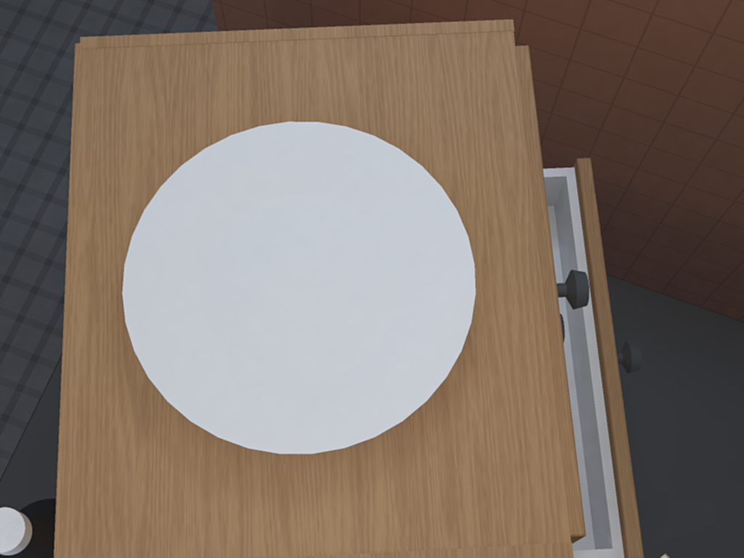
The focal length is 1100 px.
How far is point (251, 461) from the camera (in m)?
0.67
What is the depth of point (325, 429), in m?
0.66
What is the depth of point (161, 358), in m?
0.68
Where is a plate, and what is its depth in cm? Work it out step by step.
Pixel: (298, 288)
Edge pixels: (123, 287), (474, 287)
Size in pixels = 474 − 123 = 351 px
Physical size ≈ 22.1 cm
Depth = focal length × physical size / size in pixels = 1100 × 22.1 / 351 = 69.3 cm
